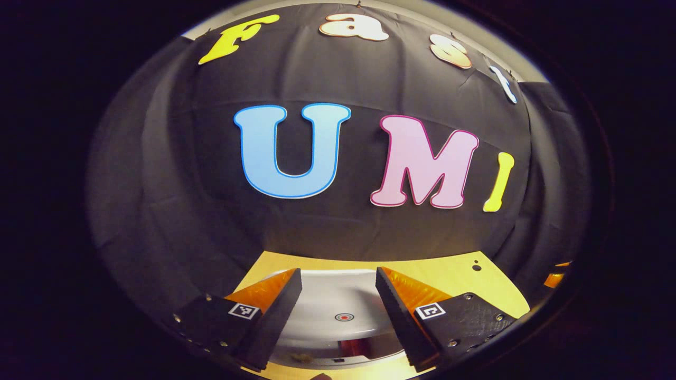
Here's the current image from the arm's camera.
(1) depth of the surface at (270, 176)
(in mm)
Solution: 477 millimeters.
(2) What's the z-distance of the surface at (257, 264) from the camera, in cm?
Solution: 59.7 centimeters.
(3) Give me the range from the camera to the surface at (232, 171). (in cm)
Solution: 47.3 centimeters.
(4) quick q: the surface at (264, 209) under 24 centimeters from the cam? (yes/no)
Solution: No.
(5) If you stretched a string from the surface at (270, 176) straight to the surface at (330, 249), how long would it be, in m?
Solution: 0.376 meters.
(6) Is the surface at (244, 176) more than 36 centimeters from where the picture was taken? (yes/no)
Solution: Yes.
